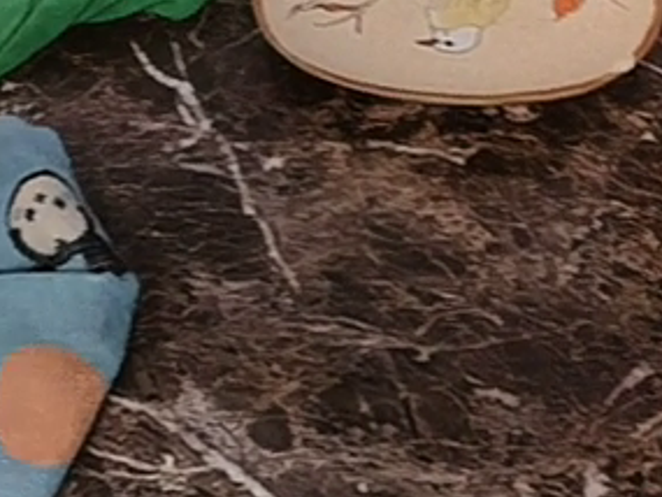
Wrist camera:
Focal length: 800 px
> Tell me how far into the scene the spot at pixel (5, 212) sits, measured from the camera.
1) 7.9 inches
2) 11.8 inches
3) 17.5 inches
2
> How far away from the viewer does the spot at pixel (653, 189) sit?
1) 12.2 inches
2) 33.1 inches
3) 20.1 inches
1
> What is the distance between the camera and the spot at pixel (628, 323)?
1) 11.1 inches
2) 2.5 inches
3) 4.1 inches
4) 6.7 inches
1
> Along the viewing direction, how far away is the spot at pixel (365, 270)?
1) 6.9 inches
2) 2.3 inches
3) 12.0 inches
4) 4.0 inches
3
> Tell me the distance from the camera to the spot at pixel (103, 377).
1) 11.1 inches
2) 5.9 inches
1
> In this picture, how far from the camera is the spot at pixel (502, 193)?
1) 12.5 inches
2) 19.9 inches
1
